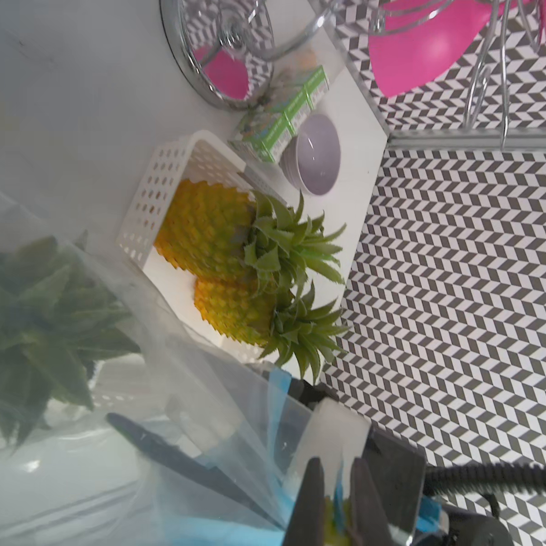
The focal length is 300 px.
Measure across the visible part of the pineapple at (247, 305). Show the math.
Physical span ≈ 19.1 cm
Opposite edges: (196, 286), (333, 339)
Apparent span = √((333 - 196)² + (339 - 286)²) = 147 px
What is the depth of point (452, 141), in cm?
69.3
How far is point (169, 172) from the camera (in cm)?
31.3
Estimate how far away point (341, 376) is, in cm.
84.1
